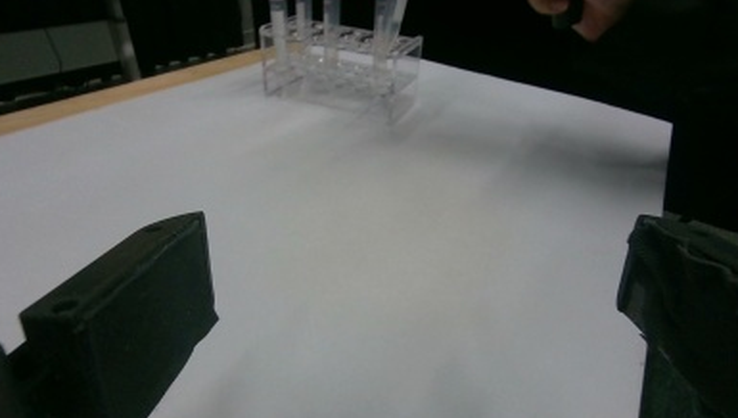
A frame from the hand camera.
* **Euclidean the point at (148,355)–the point at (426,154) (mm):** 338
* **3D dist the point at (510,231) to the point at (441,296) (mm):** 89
* **the point at (150,69) range from camera (mm):** 2220
* **farther from lens, the point at (426,154) or the point at (311,217):** point at (426,154)
* **nearer item, the point at (510,231) vs the point at (441,296):** point at (441,296)
* **front-most of the point at (148,355), the point at (278,257):** point at (148,355)
